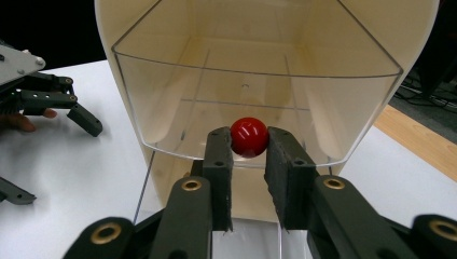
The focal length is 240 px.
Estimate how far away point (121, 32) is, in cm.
11.1
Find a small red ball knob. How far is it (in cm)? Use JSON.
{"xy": [250, 136], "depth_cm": 10.2}
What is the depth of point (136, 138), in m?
0.285
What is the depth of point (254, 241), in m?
0.202
